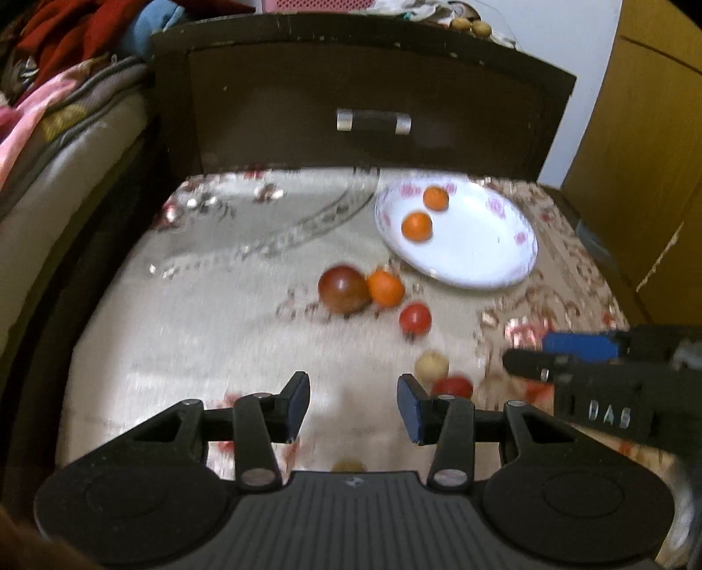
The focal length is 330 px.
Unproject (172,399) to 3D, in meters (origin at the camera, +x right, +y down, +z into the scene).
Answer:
(-0.139, 0.074, 0.215)

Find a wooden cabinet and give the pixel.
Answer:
(650, 154)

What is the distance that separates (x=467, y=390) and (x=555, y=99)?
0.408m

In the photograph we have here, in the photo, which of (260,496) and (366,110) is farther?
(366,110)

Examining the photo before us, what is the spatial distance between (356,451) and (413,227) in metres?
0.222

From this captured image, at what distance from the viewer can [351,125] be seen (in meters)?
0.346

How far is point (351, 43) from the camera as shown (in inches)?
10.86

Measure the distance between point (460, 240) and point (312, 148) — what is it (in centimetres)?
21.7

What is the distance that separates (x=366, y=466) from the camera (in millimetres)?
207

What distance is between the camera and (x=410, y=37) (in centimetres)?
27.0

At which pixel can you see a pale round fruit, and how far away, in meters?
(432,364), 0.238 meters

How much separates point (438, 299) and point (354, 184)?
190 mm

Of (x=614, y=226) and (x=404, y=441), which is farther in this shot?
(x=614, y=226)

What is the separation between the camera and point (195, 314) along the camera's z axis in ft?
0.870

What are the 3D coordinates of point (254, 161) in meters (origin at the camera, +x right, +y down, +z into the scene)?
(-0.130, -0.187, 0.386)

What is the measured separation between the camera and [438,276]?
10.95 inches

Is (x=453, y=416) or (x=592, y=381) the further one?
(x=592, y=381)

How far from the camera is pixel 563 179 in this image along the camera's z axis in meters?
0.853

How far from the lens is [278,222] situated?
350 millimetres
